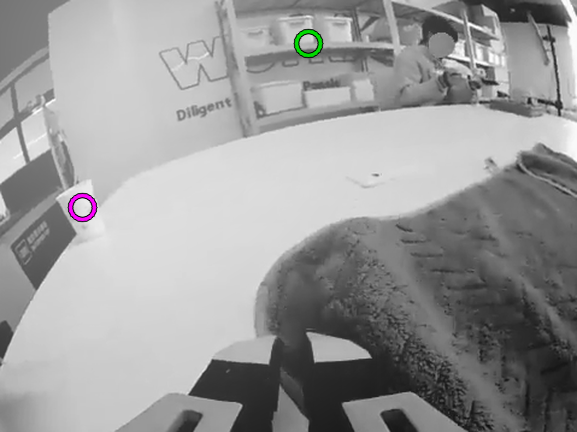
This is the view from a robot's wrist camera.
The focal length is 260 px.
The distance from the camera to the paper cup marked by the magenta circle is 11.7 inches.
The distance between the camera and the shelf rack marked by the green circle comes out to 65.3 inches.
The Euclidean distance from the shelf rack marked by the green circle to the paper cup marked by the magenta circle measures 77.1 inches.
